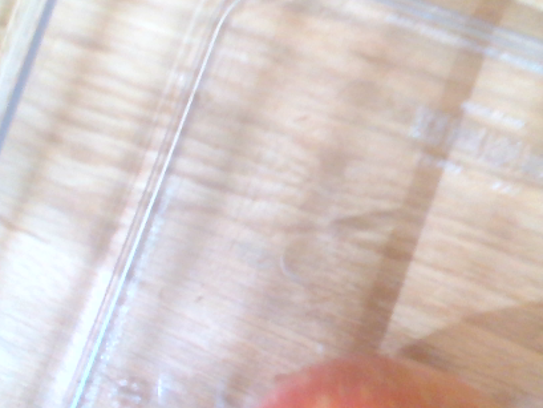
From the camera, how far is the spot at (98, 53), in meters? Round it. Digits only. 0.19
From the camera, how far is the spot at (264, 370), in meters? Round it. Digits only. 0.19
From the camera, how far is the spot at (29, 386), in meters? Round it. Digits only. 0.19
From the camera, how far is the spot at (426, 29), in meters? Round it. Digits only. 0.19
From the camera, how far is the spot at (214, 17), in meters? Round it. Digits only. 0.19
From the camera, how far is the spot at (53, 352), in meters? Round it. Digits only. 0.19
